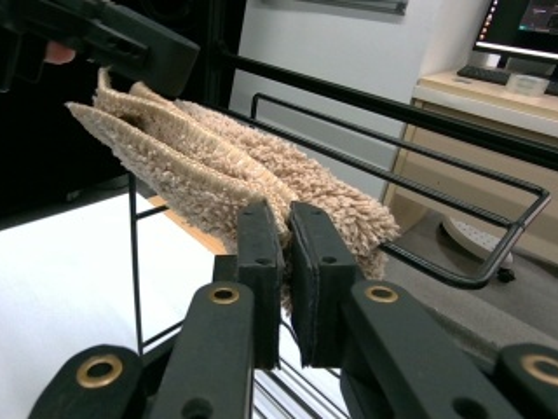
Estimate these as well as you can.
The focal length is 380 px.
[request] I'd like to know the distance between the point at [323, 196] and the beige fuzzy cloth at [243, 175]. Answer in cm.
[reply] About 2.7 cm, straight-line.
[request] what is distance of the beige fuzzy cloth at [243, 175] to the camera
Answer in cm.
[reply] The camera is 12.0 cm from the beige fuzzy cloth at [243, 175].
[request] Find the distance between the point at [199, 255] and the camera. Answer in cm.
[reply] It's roughly 51.9 cm from the lens.
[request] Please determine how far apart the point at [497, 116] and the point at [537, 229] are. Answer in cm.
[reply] Best guess: 37.0 cm.
